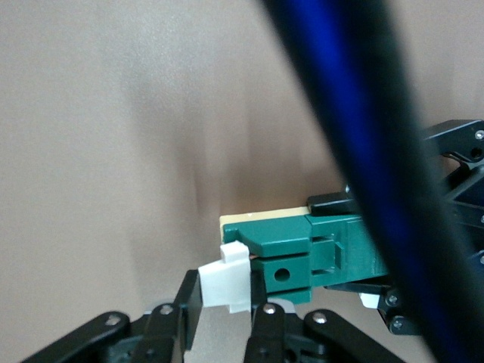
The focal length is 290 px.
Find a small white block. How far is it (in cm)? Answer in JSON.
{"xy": [224, 277], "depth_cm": 15.3}
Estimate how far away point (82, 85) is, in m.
0.168
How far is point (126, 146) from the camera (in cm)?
17.8
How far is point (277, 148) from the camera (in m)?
0.188
